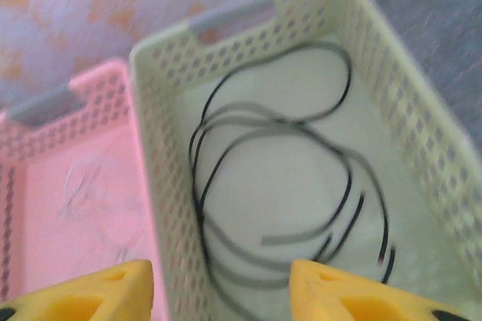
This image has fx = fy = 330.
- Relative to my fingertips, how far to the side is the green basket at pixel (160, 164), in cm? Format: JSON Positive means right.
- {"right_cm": -5.2}
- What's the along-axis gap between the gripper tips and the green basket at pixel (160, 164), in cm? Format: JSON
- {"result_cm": 17.8}
